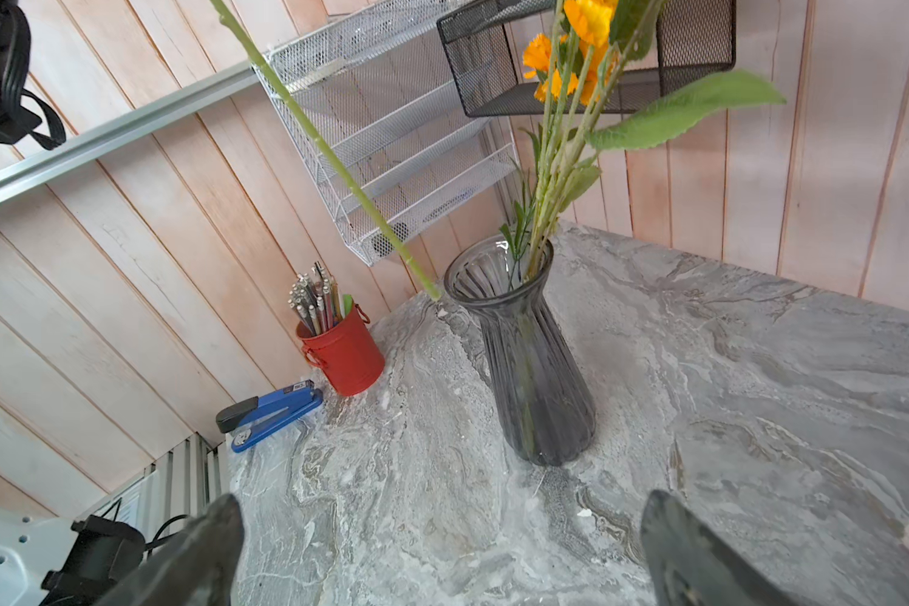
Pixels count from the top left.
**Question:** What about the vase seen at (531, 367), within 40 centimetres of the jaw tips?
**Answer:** Yep.

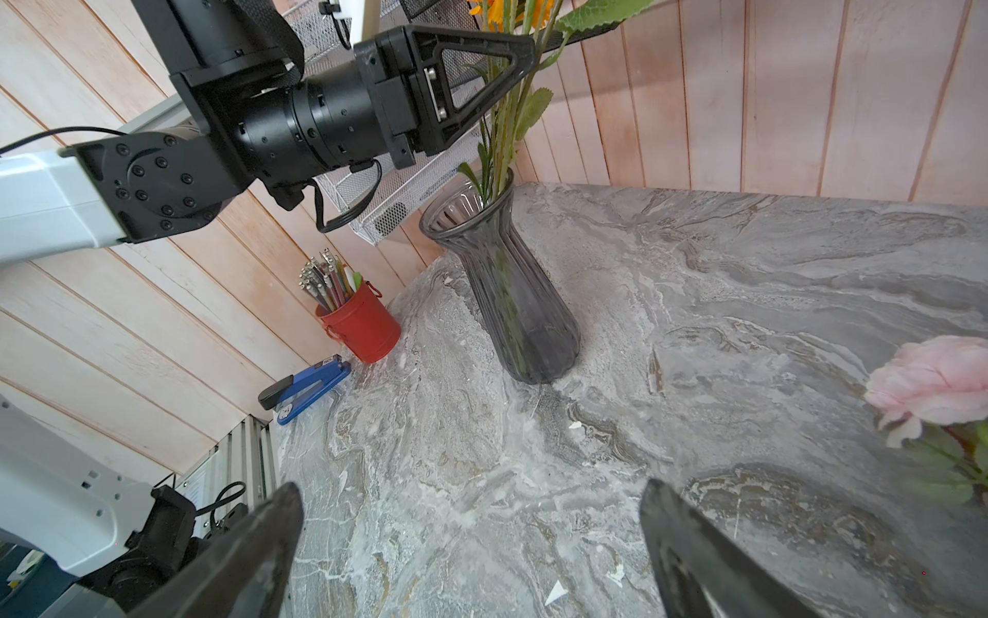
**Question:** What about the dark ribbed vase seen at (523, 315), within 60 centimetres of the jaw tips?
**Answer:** Yep.

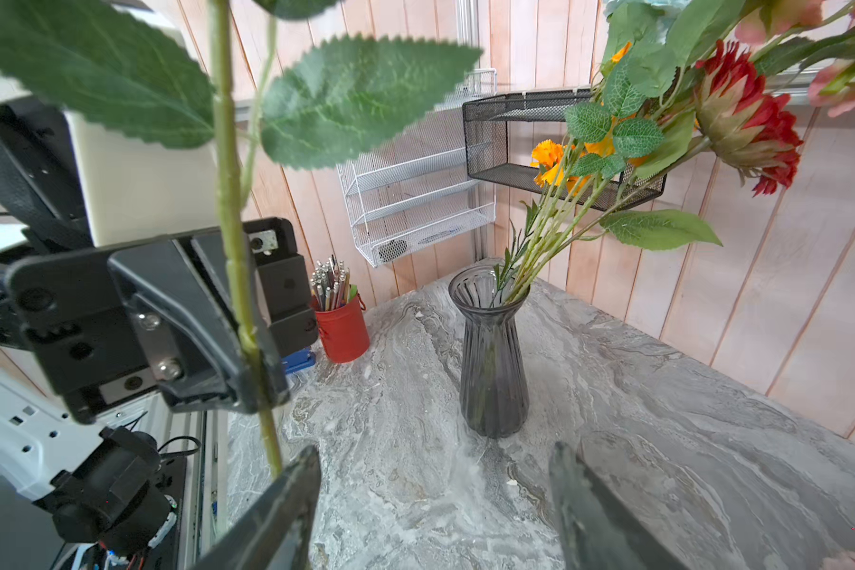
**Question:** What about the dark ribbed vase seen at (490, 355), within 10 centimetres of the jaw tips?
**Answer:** Nope.

